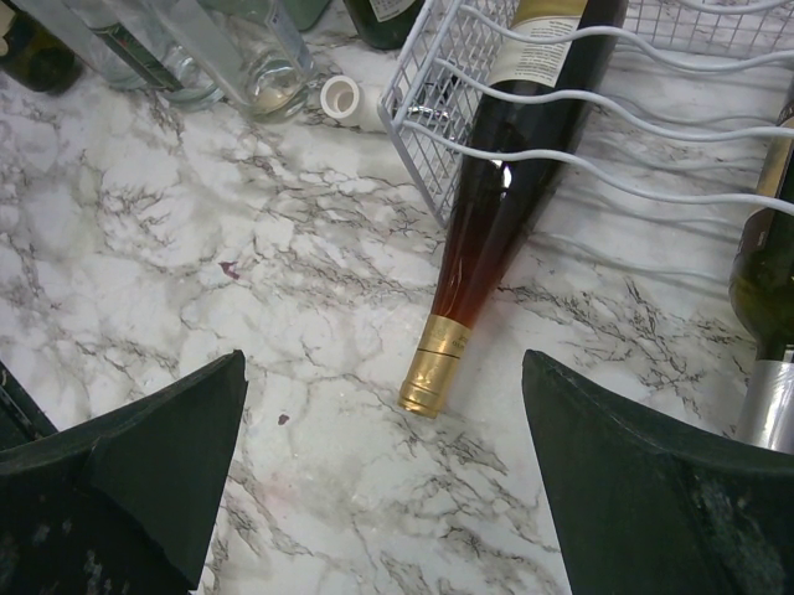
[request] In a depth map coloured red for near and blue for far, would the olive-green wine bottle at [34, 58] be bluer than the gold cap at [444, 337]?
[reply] yes
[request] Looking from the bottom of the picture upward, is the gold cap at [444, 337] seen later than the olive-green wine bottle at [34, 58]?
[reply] no
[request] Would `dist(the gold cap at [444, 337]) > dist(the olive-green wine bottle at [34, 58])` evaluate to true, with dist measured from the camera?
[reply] no
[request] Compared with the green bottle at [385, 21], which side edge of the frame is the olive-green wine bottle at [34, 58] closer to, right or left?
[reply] left
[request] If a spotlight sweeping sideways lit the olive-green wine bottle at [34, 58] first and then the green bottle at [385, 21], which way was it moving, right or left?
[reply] right
